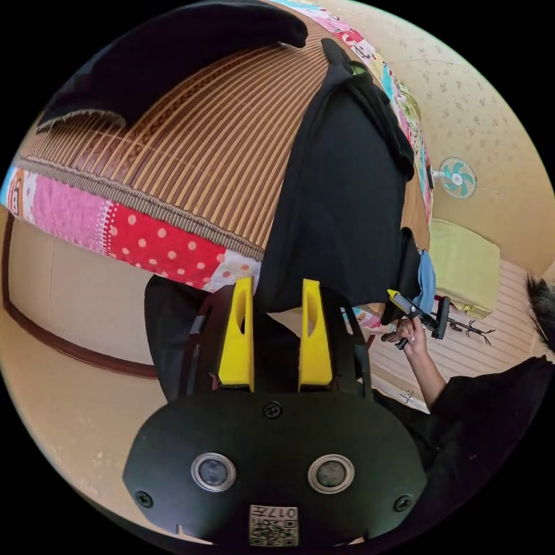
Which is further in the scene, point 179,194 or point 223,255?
point 223,255

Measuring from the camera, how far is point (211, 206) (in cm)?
16.0

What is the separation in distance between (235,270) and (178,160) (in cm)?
15.3

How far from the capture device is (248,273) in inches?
8.82

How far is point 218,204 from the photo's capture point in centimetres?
16.4

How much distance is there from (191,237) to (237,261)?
0.214ft

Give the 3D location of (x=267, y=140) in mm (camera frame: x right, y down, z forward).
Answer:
(-18, -191, 170)

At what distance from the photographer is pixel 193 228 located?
0.516ft

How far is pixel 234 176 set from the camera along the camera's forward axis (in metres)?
0.16

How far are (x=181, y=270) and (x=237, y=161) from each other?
0.15 metres

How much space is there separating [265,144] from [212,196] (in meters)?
0.10

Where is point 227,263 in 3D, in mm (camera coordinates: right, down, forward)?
(-69, -24, 202)

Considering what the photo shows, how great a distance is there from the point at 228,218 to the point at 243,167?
6.7 cm

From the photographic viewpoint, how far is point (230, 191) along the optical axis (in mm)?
167

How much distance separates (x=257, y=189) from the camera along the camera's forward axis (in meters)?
0.18

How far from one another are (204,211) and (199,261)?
0.201 feet

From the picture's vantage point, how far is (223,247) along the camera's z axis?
18.6 cm

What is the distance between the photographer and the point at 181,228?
0.15 meters

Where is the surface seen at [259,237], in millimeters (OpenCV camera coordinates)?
(-28, -58, 204)

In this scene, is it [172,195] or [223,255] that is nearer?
[172,195]
